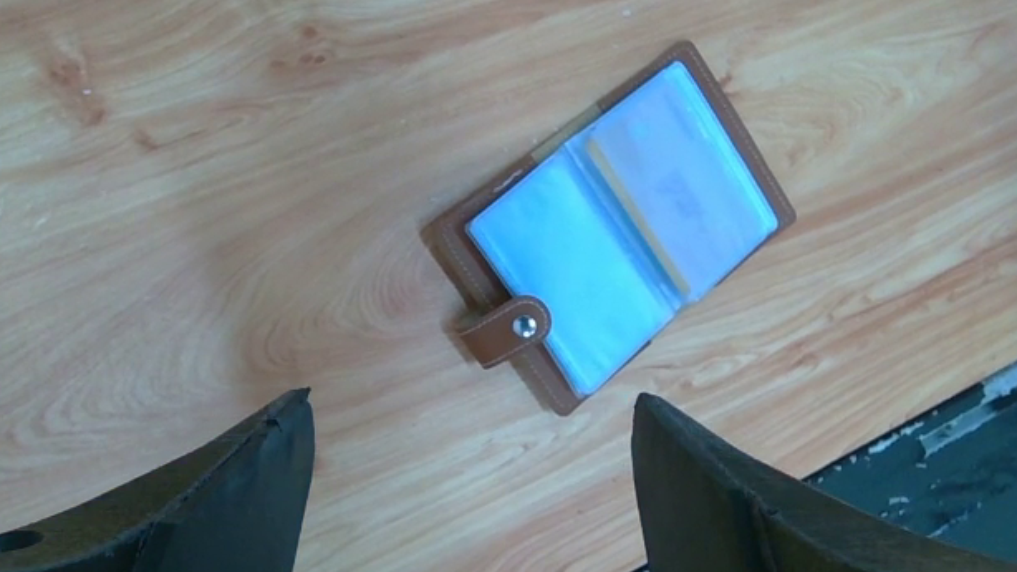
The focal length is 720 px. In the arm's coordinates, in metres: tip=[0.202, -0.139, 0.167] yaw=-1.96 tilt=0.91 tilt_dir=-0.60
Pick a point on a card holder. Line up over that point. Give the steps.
Card holder: pixel (618, 219)
Spot straight below the gripper: (369, 358)
Gap right in the picture ~ 0.108 m
Gap up in the picture ~ 0.063 m
Picture right, in the arm's axes = (cos(yaw), sin(yaw)) = (cos(-1.96), sin(-1.96)) = (-0.379, -0.925)
Picture up, in the arm's axes = (-sin(yaw), cos(yaw)) = (0.925, -0.379)
Move = gap right * picture right + gap up * picture up = 0.108 * (-0.379, -0.925) + 0.063 * (0.925, -0.379) = (0.017, -0.124) m
New position = tip + move = (0.202, -0.139) + (0.017, -0.124) = (0.219, -0.263) m
Distance to move = sqrt(0.017**2 + (-0.124)**2) = 0.125 m
Lined up already (within 0.02 m)? 0.125 >= 0.02, so no
